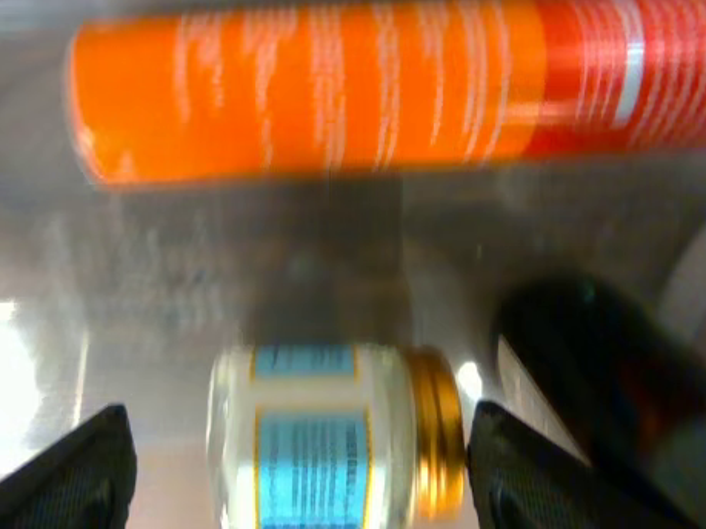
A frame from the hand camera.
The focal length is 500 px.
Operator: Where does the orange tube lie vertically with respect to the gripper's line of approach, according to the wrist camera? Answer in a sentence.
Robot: You need 6.1 cm up.
